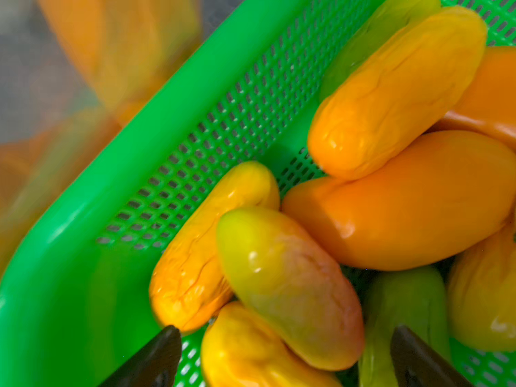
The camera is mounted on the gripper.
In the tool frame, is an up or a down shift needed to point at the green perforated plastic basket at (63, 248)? up
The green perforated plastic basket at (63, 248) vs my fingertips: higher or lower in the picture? higher
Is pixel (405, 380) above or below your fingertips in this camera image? below
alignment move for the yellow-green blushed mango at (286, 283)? 3 millimetres to the left; 11 millimetres up
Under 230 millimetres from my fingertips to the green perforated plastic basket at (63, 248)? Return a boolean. true
